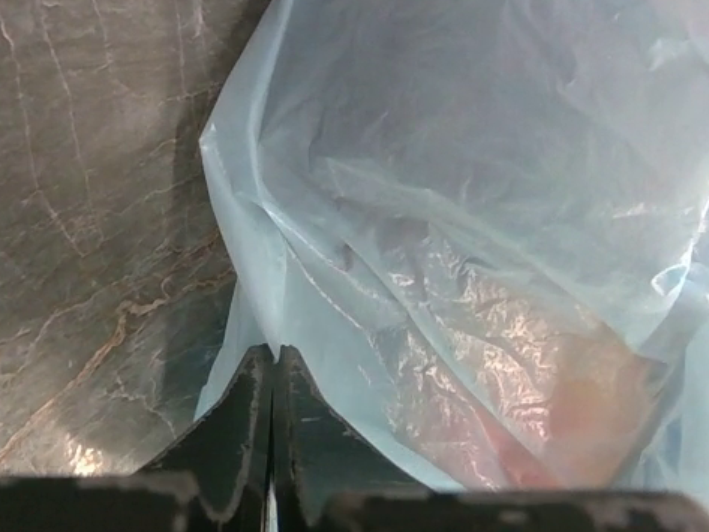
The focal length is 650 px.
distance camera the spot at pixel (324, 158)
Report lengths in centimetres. ~16.5 centimetres
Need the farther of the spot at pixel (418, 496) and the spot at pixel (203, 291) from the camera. the spot at pixel (203, 291)
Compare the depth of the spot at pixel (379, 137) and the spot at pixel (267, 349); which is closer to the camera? the spot at pixel (267, 349)
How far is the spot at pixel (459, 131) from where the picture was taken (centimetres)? ~16.2 centimetres
